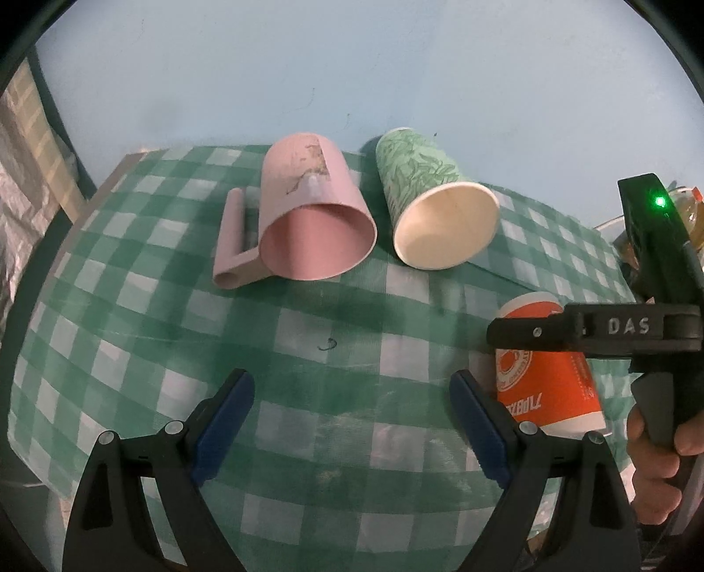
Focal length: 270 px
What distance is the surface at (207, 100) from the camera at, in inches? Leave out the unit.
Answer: 8.5
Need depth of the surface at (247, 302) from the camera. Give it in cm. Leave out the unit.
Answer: 17.8
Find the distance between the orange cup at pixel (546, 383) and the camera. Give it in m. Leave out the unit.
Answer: 0.118
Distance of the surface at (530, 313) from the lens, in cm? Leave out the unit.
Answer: 15.1
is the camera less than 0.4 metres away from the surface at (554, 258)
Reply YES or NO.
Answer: YES
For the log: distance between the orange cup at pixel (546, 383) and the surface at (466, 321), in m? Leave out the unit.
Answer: 0.091
